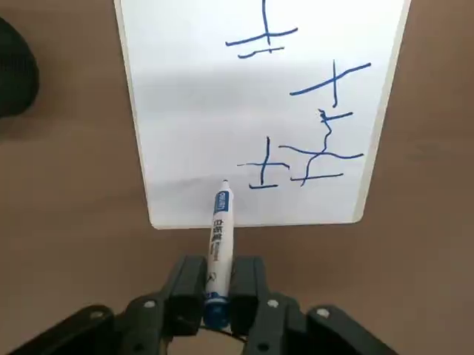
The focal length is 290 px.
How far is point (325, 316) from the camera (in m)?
0.10
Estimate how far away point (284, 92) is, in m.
0.24
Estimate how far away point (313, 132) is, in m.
0.26
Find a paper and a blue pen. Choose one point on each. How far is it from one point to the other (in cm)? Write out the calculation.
Paper: at (261, 95), depth: about 24.1 cm
Blue pen: at (221, 243), depth: about 15.3 cm
Difference in the image plane: about 10.9 cm
Depth difference = 24.1 - 15.3 = 8.8 cm
Distance = sqrt(difference in the image plane^2 + depth difference^2) = sqrt(10.9^2 + 8.8^2) = 14.0 cm
